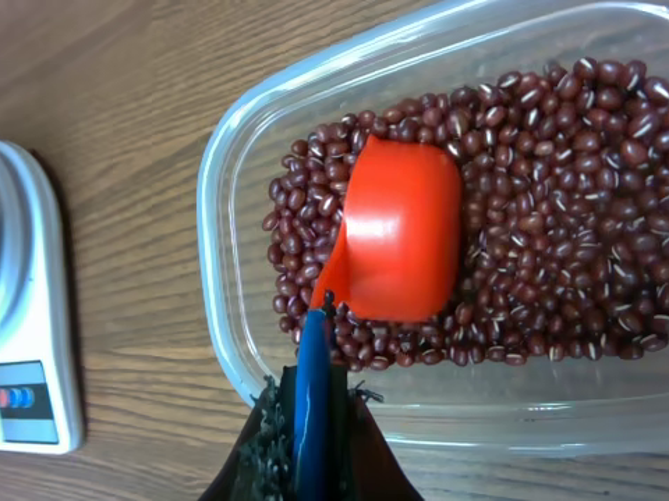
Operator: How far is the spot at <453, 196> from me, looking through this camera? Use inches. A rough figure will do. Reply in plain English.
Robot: The depth of the spot at <453, 196> is 6 in.
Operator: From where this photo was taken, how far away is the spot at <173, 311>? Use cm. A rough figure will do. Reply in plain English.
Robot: The distance between the lens and the spot at <173, 311> is 26 cm.
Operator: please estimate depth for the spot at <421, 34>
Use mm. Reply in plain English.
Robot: The spot at <421, 34> sits 123 mm from the camera.
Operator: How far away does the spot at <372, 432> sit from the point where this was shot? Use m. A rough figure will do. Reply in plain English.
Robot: The camera is separated from the spot at <372, 432> by 0.07 m.
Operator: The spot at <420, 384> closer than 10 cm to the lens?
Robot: no
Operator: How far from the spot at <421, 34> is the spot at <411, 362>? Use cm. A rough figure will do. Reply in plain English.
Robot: The actual distance between the spot at <411, 362> and the spot at <421, 34> is close to 11 cm.
